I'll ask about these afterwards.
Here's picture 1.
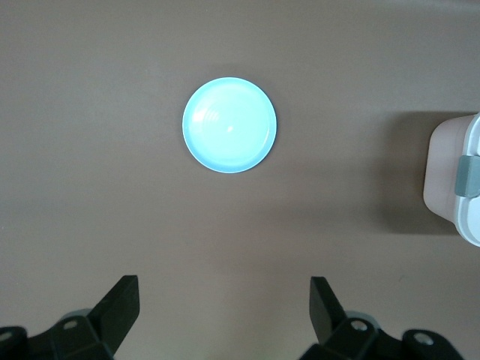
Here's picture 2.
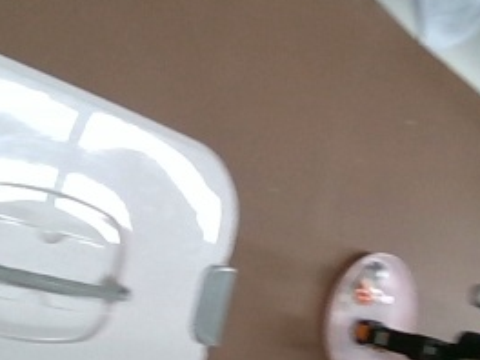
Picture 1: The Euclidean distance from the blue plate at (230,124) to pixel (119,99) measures 9.0 in.
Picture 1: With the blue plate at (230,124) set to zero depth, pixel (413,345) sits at -19.3 in.
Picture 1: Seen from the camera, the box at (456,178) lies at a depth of 18.2 in.
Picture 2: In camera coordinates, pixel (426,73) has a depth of 40.6 in.
